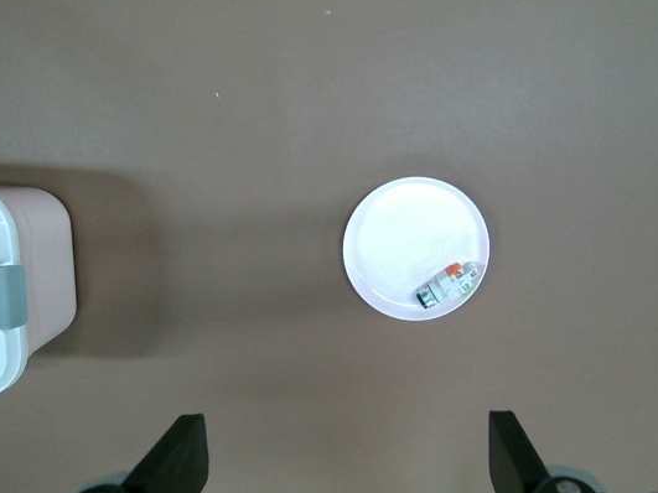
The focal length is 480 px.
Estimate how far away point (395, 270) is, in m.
0.62
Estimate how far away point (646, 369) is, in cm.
65.5
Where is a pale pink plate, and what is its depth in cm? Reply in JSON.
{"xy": [400, 233], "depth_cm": 61.5}
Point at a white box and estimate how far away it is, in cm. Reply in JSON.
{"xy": [6, 283], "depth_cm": 47.1}
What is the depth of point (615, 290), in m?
0.63
